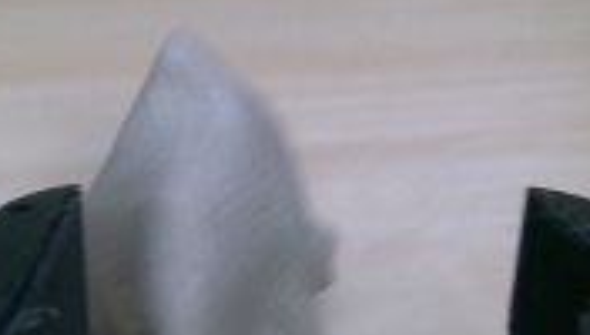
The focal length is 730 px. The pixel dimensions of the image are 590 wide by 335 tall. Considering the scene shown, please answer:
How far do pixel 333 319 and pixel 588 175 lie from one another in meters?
0.084

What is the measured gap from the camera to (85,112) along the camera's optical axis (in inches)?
7.30

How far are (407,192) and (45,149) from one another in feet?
0.304

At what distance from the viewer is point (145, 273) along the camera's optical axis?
148mm

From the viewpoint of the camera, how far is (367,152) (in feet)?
0.637

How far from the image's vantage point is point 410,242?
0.600 feet

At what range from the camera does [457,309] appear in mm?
176

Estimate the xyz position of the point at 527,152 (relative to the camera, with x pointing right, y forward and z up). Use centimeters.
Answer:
(6.3, 20.3, 0.4)

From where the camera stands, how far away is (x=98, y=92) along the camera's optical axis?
0.189 meters

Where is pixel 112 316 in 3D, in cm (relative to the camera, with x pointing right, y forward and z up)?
(-3.9, 14.9, -3.2)

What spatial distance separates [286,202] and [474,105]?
6.9cm

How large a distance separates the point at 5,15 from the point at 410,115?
0.115 meters

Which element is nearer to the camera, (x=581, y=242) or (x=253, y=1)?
(x=581, y=242)

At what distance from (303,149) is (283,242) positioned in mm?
33

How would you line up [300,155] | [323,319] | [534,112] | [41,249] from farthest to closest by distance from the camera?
1. [534,112]
2. [300,155]
3. [323,319]
4. [41,249]

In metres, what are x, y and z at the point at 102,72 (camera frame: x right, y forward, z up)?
(-0.052, 0.193, 0.026)

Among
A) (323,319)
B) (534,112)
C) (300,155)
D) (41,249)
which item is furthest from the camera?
(534,112)

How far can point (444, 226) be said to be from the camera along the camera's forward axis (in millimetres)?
187

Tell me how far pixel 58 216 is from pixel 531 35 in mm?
177

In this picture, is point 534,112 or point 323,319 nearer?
point 323,319

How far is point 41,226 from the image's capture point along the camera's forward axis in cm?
8.3

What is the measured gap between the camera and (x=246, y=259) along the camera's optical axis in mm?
160

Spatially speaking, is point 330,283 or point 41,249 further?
point 330,283
